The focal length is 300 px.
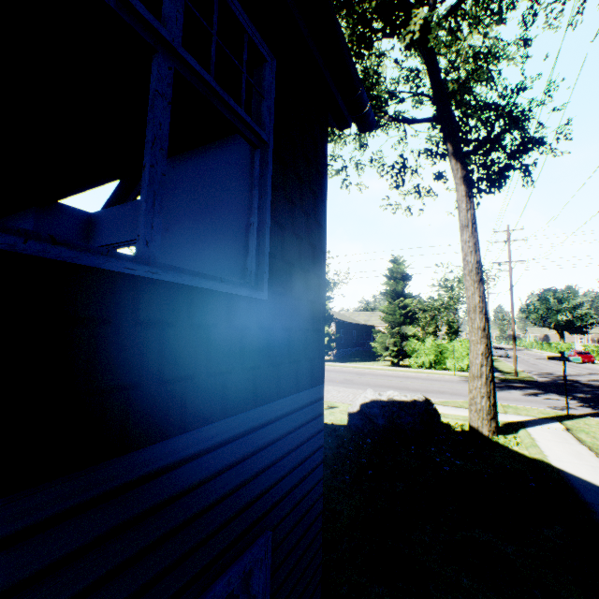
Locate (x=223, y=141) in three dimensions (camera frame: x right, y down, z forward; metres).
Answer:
(-1.06, -2.20, 4.18)

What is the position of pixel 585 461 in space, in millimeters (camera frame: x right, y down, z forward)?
(6966, 3956, 7297)

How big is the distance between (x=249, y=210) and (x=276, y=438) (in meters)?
1.88

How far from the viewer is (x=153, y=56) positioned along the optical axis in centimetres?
161

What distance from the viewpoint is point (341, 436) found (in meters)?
8.95

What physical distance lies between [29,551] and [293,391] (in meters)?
1.88

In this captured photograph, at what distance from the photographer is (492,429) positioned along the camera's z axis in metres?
9.24

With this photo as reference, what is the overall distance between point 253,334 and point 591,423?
14.3 meters

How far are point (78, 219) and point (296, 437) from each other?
26.1 ft

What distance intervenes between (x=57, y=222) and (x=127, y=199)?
174cm

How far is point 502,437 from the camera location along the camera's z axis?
9.21 m

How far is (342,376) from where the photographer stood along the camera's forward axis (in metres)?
21.3

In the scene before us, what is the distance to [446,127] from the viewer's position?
33.4ft

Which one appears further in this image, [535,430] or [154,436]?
[535,430]

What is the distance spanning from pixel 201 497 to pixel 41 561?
2.53 ft

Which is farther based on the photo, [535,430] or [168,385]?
[535,430]

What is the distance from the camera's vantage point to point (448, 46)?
11828 mm

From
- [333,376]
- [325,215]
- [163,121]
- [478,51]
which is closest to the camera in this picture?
[163,121]

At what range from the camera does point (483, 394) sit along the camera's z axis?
371 inches

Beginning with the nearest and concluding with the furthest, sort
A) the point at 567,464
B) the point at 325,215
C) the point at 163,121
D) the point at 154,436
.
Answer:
the point at 154,436 → the point at 163,121 → the point at 325,215 → the point at 567,464

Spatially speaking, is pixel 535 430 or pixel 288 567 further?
pixel 535 430

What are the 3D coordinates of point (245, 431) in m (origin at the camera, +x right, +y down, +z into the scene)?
(-0.37, 0.92, 2.08)

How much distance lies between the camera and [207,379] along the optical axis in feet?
5.82
